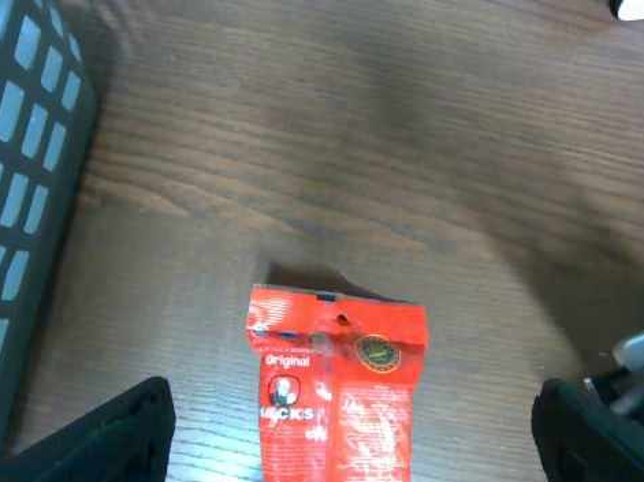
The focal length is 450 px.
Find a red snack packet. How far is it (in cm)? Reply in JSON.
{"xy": [339, 346], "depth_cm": 25.6}
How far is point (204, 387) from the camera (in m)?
0.278
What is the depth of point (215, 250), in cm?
29.2
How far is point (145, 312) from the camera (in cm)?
28.3
